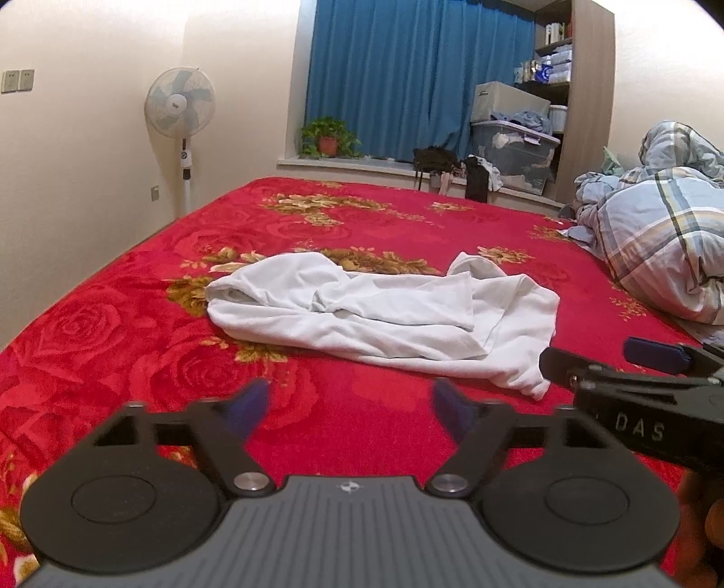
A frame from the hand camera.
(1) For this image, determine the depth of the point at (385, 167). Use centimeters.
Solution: 206.4
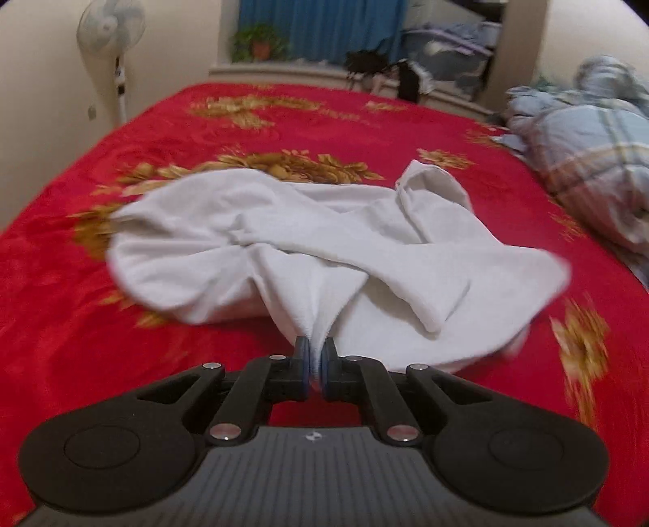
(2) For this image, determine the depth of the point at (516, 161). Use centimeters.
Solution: 97.9
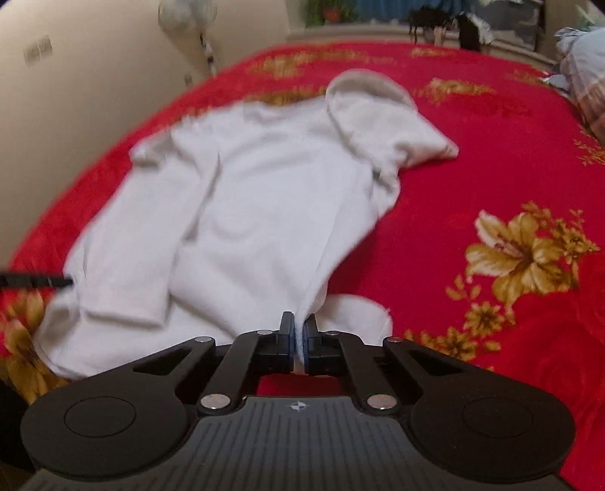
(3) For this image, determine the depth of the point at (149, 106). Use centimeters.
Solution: 155.1
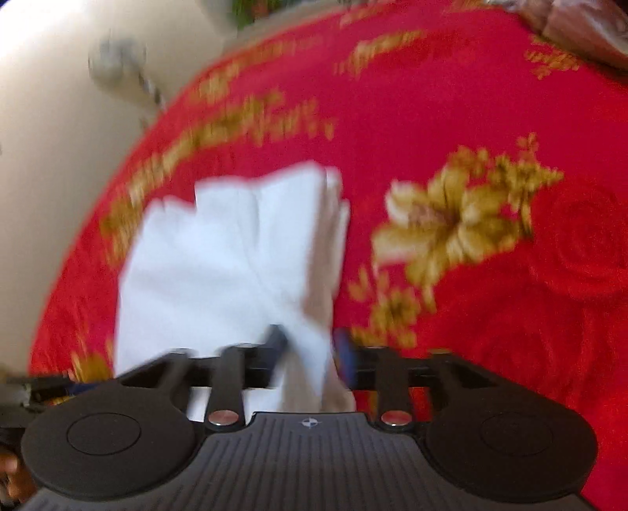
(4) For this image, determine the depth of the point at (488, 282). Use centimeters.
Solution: 19.4
